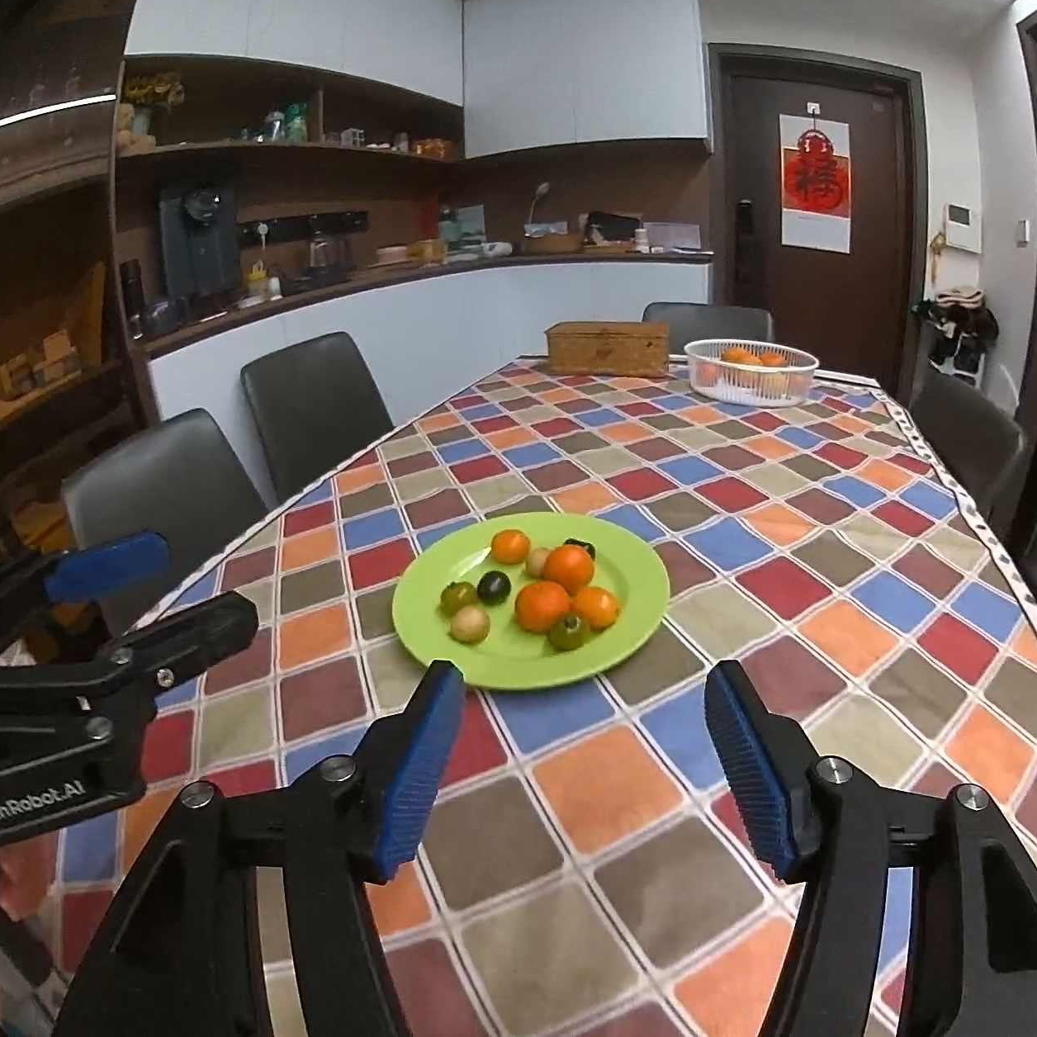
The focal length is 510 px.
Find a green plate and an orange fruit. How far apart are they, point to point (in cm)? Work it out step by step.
Green plate: pixel (515, 658), depth ≈ 34.7 cm
Orange fruit: pixel (542, 603), depth ≈ 36.2 cm
Gap across the image ≈ 4.2 cm
Depth gap = 36.2 - 34.7 = 1.5 cm
Distance = sqrt(gap across the image^2 + depth gap^2) = sqrt(4.2^2 + 1.5^2) = 4.5 cm
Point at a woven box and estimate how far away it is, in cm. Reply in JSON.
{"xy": [625, 349], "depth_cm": 98.9}
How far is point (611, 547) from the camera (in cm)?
44.9
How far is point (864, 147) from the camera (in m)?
1.57
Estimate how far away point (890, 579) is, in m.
0.41
